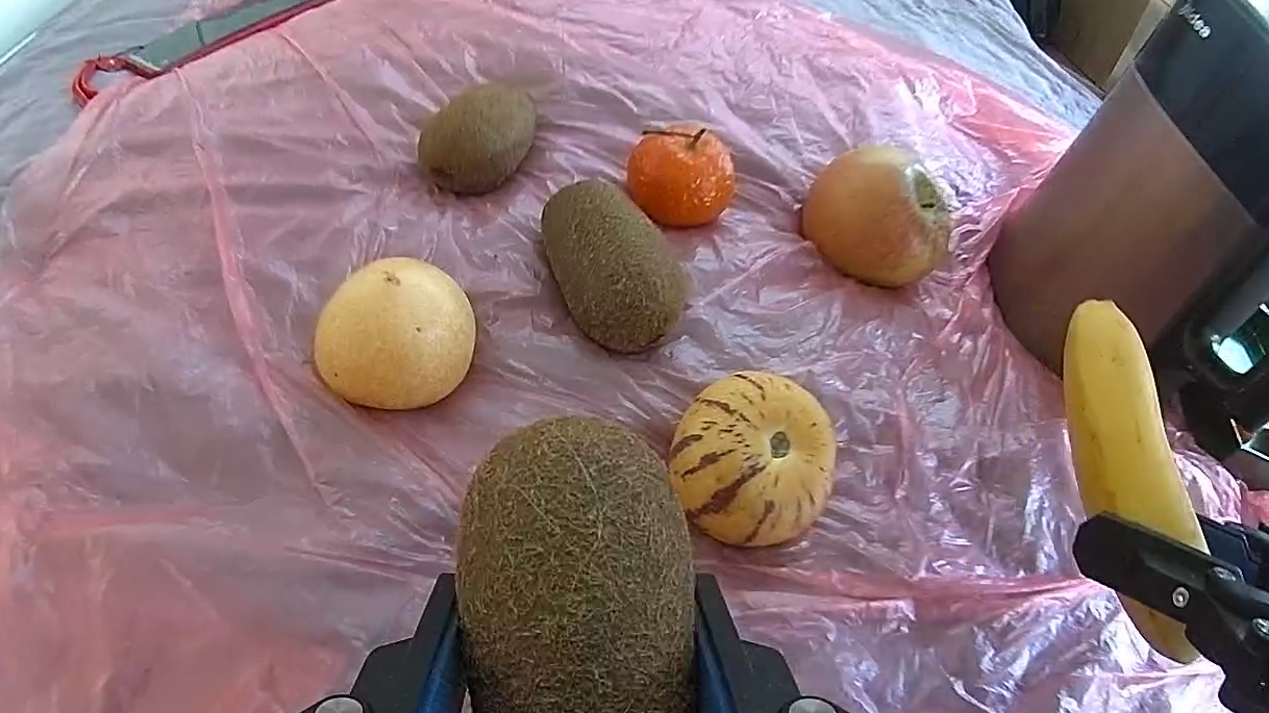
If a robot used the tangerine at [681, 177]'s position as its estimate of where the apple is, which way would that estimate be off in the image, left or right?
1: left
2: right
1
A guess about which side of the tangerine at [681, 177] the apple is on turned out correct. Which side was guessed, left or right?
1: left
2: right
2
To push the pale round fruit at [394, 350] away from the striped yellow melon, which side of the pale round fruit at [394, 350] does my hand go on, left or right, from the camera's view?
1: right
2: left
1
